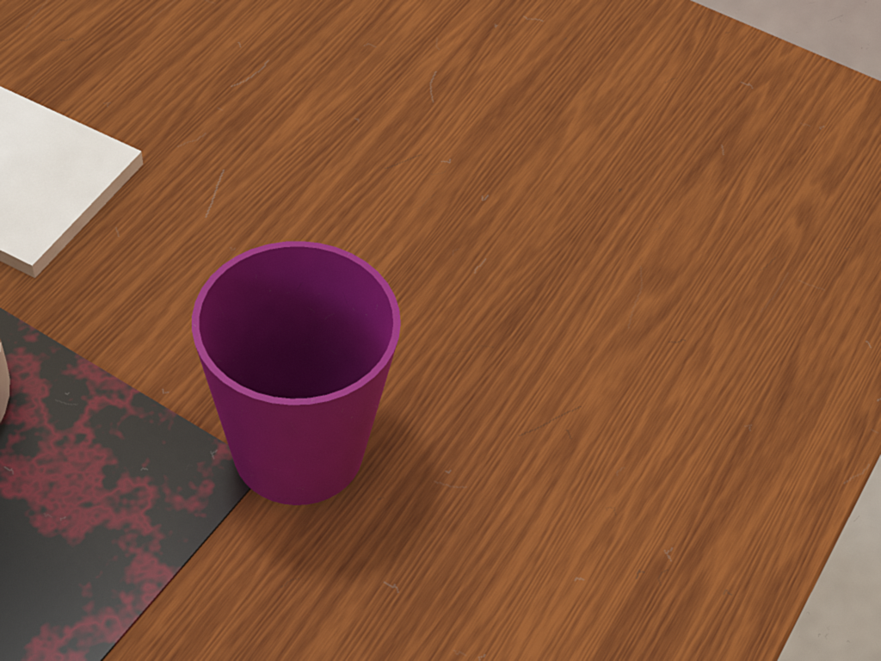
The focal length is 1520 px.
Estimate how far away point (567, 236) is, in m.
0.80
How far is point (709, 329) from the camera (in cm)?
76.6
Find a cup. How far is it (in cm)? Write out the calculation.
Position in the image: (296, 350)
Edge pixels: (269, 244), (349, 483)
Apparent span = sqrt((349 - 269)^2 + (483 - 244)^2) = 252 px
Real span: about 11.5 cm
Depth = focal length * real span / apparent span = 1520 * 11.5 / 252 = 69.4 cm
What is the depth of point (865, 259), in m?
0.80
